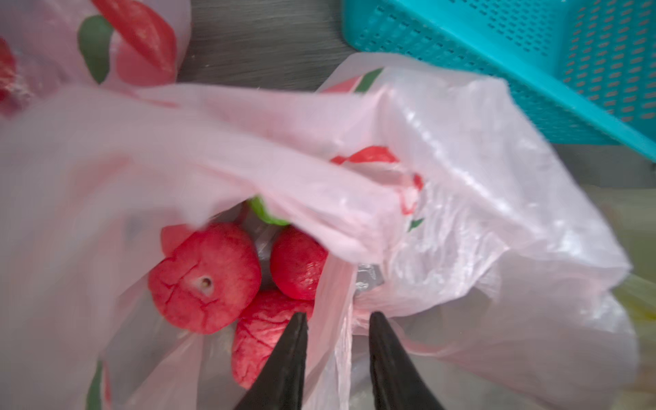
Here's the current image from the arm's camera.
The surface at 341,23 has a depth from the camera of 23.4 cm.
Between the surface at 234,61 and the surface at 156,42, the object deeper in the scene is the surface at 234,61.
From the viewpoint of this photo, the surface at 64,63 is 11.1 cm away.
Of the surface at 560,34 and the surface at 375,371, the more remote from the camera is the surface at 560,34.
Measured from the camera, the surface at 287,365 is 6.7 cm away.
